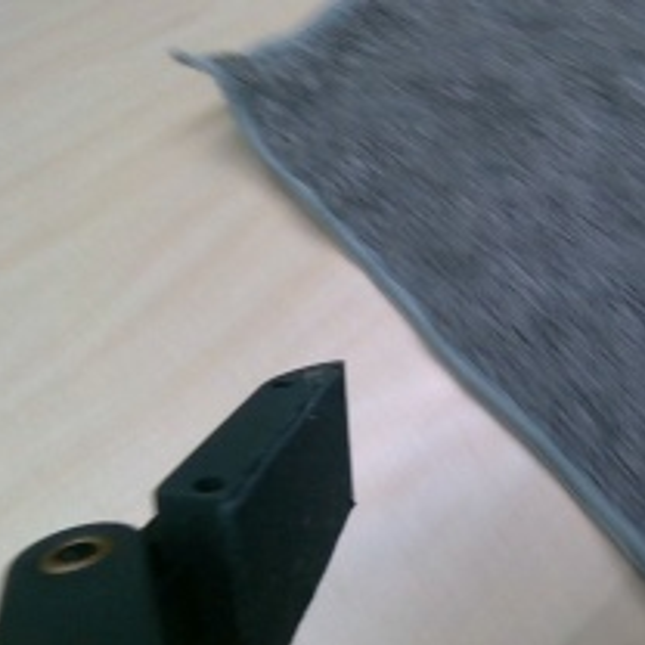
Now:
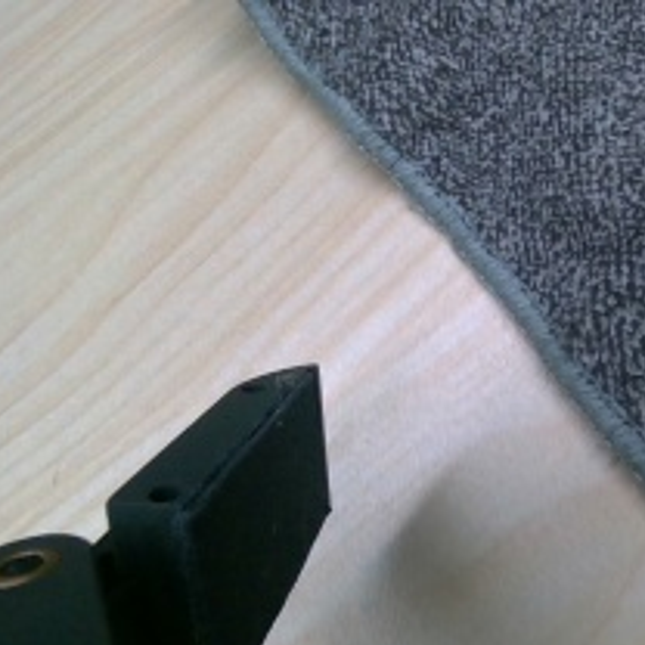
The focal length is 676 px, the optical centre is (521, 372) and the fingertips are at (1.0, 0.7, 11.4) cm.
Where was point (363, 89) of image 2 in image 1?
[319, 180]
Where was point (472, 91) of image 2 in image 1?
[391, 188]
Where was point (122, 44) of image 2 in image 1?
[139, 157]
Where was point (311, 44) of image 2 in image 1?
[283, 151]
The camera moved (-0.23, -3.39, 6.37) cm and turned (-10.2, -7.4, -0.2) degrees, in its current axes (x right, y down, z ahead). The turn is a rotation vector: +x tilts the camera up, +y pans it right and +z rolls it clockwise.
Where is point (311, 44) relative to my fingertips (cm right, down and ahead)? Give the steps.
In image 1: (283, 151)
Lens distortion: small
Corrected for the turn = (283, 151) rotated by (10.2, 7.4, 0.2) degrees = (364, 19)
Disparity in x = 364 - 311 = 53 px
Pixels from centre = 364 - 521 = -157 px
Depth = (focal length * move right - pixels from centre * move ahead) / disparity = (676 * (-0.23) - (-157) * 6.37) / 53 = (-155.48 - (-1000.09)) / 53 = 844.61 / 53 = 15.9 cm
Right of the camera = (x - centre x) * depth / focal length = (311 - 521) * 15.9 / 676 = -4.9 cm
Down from the camera = (y - centre y) * depth / focal length = (44 - 372) * 15.9 / 676 = -7.7 cm
From the fingertips = (right, down, depth) - fingertips = (-4.9, -7.7, 15.9) - (1.0, 0.7, 11.4) = (-5.9, -8.4, 4.5) cm
Between the fingers? no
